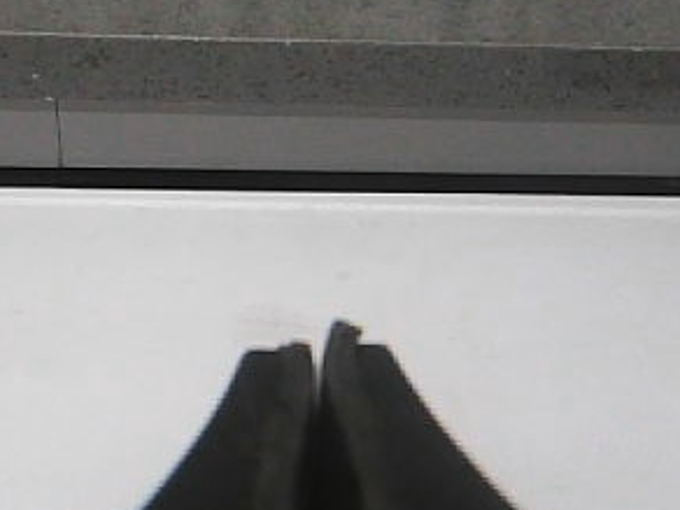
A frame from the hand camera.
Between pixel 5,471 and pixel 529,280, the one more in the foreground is pixel 5,471.
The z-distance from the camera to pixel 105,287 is 23in.
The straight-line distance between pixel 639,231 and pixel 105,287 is 11in.
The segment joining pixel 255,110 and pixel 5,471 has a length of 10in.
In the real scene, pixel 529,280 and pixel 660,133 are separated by 5in, point to point.
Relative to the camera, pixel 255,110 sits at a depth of 25in.
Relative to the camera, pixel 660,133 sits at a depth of 26in.
